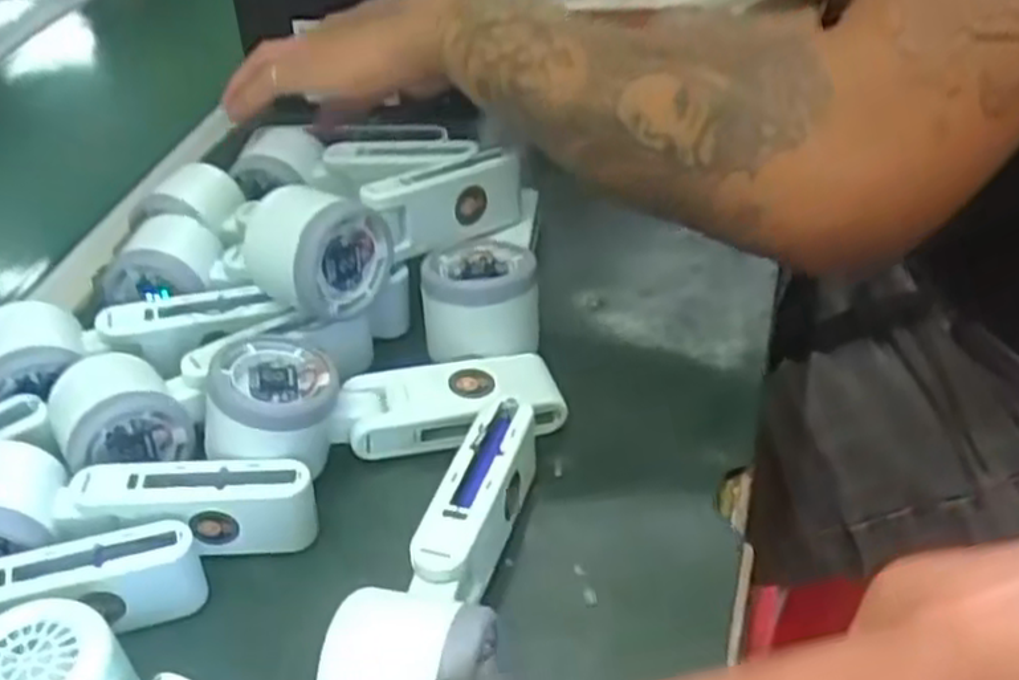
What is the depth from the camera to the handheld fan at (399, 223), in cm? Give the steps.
Opposite edges: (245, 264), (522, 211)
Physical span parallel to the image plane: about 15.0 cm
Span in the image = sqrt((522 - 245)^2 + (264 - 211)^2) = 282 px
Focal length: about 950 px
Depth = focal length * physical span / span in the image = 950 * 15.0 / 282 = 50.5 cm
